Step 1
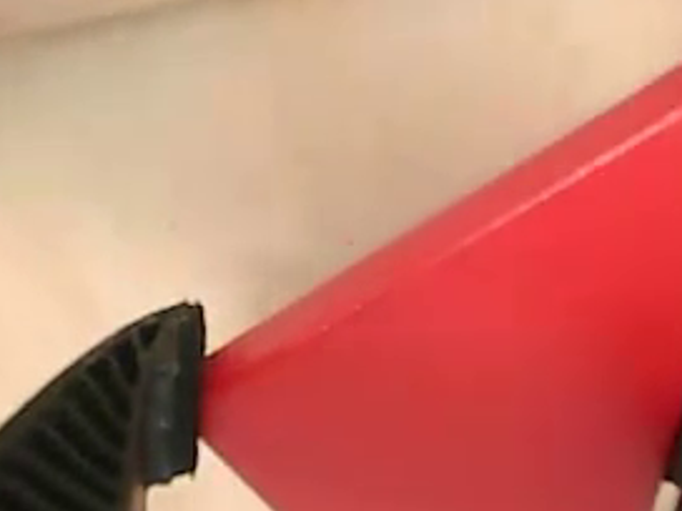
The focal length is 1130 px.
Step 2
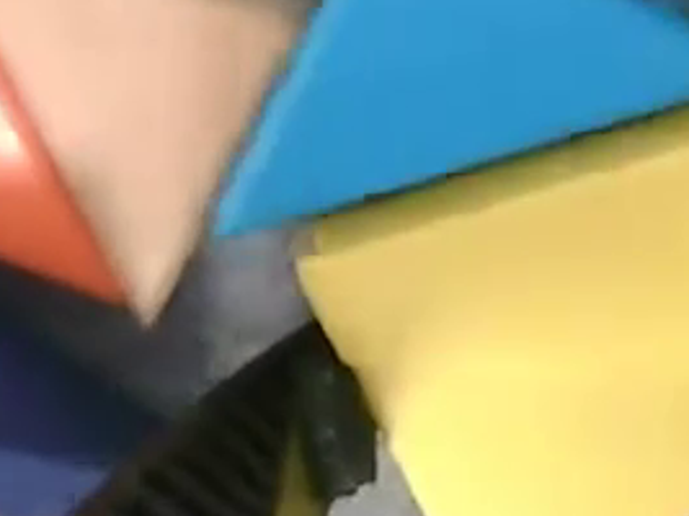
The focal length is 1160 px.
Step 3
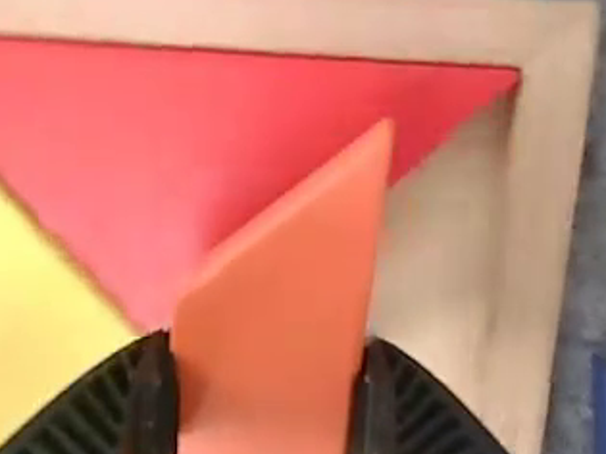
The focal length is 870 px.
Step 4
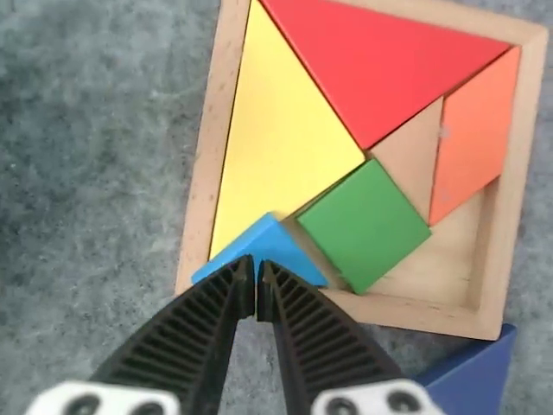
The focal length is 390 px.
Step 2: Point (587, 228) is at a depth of 4.0 inches.
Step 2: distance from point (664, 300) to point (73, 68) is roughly 2.2 inches
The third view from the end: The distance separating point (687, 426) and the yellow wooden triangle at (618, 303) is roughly 0.7 inches.
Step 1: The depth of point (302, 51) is 5.0 inches.
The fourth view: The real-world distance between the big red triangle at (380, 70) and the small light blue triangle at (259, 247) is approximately 3.1 inches.
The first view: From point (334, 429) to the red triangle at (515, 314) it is 0.9 inches.
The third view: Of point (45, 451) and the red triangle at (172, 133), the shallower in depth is point (45, 451).
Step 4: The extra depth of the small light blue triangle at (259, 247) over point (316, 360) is 1.8 inches.
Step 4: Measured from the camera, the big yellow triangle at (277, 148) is 5.6 inches away.
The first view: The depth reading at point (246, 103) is 5.1 inches.
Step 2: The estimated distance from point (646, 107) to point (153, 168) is 1.7 inches.
